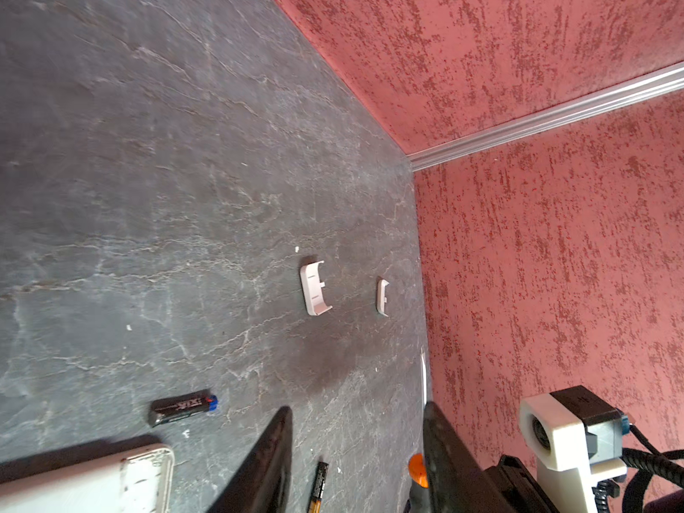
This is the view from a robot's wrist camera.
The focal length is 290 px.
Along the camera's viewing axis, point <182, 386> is 21cm out.
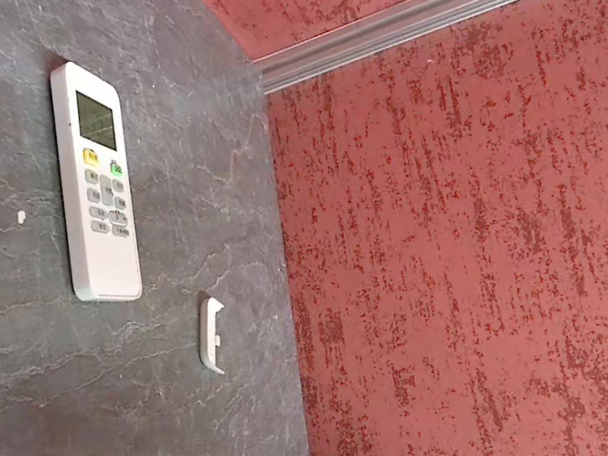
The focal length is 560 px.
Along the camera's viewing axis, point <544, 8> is 74cm out.
